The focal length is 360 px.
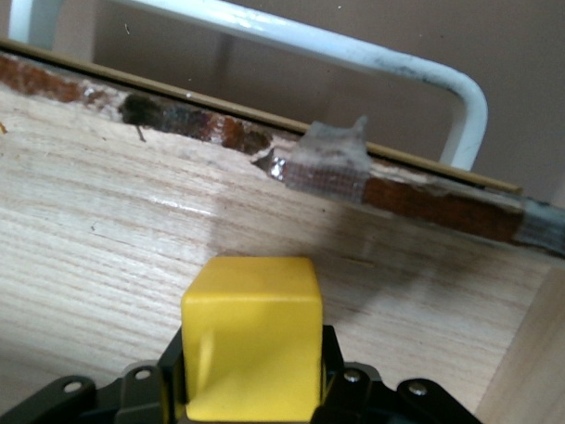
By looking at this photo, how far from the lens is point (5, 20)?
266 mm

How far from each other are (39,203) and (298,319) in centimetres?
14.2

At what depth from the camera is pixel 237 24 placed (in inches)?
4.62

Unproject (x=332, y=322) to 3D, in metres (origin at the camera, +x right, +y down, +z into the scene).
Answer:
(0.025, 0.056, 0.180)

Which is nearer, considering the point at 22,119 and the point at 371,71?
the point at 371,71

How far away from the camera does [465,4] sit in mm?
237

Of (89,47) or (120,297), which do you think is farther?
(89,47)

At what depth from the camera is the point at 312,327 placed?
123 millimetres

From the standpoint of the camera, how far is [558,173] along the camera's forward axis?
0.263m

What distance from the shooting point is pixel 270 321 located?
123mm

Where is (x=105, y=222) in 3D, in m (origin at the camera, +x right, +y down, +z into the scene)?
(-0.087, 0.005, 0.176)

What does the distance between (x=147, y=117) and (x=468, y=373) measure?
191 millimetres

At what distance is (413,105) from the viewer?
0.849 ft

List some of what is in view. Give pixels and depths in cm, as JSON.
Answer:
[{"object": "handle", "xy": [263, 32], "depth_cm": 11.8}, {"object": "yellow block", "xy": [252, 338], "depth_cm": 12.3}]

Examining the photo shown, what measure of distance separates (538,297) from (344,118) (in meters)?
0.166

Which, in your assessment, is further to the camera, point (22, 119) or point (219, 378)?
point (22, 119)

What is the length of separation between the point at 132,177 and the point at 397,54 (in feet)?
0.413

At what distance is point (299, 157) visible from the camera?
94 millimetres
